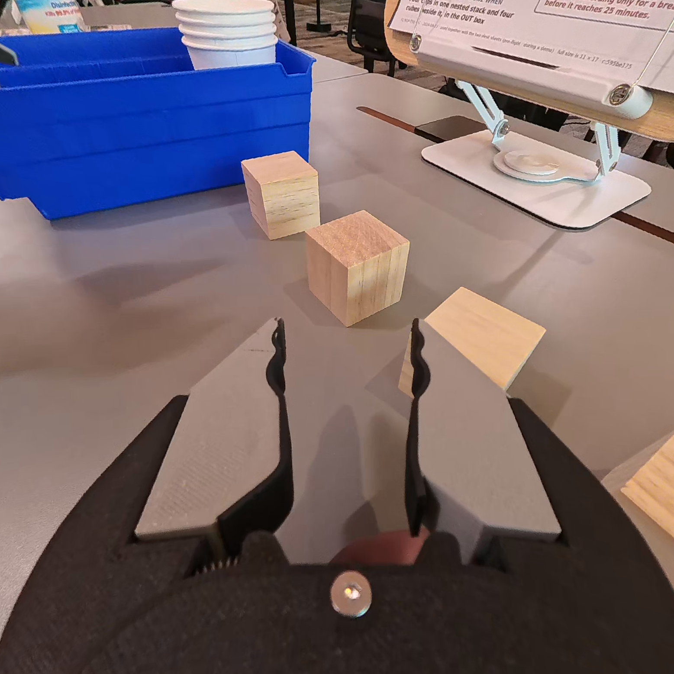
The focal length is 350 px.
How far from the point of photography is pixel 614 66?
24.3 centimetres

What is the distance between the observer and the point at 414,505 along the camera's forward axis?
73mm

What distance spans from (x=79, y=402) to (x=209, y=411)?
17.1 cm

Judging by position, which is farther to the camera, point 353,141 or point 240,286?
point 353,141

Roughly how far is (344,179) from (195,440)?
15.20 inches

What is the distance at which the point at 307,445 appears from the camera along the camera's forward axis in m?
0.187

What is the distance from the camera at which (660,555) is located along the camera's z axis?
0.382 feet

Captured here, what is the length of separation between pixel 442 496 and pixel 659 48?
12.97 inches

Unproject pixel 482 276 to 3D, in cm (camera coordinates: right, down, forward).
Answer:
(12.1, -4.8, 28.6)

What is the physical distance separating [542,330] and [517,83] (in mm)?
231

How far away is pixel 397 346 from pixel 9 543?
0.221 metres

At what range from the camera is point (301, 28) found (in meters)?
5.136

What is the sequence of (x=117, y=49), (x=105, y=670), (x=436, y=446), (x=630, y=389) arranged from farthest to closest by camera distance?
1. (x=117, y=49)
2. (x=630, y=389)
3. (x=436, y=446)
4. (x=105, y=670)

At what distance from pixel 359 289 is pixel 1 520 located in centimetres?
21.7

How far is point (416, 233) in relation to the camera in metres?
0.329

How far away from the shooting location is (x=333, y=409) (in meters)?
0.202

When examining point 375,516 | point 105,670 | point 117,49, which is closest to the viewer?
point 105,670

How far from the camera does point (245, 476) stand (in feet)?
0.230

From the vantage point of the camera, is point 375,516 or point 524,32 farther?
point 524,32

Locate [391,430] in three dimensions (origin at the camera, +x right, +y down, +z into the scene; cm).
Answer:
(3.2, 5.4, 19.3)

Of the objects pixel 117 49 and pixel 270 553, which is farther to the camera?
pixel 117 49

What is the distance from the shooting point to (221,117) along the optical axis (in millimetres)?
340

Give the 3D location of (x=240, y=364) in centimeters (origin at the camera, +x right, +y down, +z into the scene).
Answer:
(-2.8, 0.9, 10.4)
